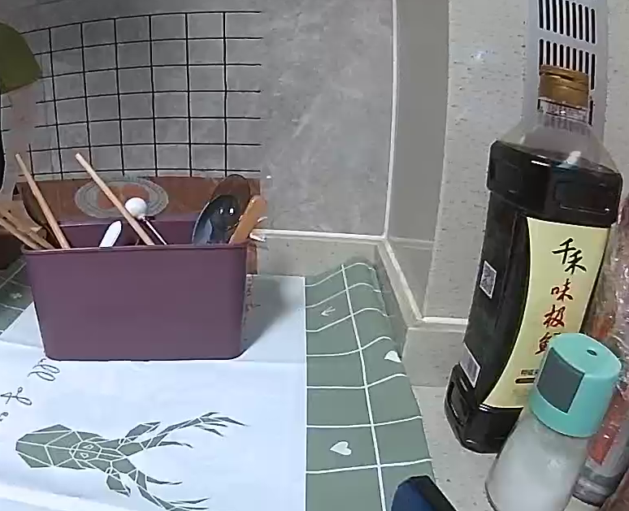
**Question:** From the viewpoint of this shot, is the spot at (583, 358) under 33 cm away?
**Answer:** Yep

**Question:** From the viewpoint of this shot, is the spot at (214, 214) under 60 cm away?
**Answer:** Yep

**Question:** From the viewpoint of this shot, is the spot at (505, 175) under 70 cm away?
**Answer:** Yep

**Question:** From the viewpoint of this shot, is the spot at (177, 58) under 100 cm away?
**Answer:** Yep

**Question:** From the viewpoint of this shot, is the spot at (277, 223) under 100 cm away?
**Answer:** Yep

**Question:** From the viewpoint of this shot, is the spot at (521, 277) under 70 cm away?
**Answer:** Yep

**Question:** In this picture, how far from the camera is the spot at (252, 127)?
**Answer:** 54.5 cm

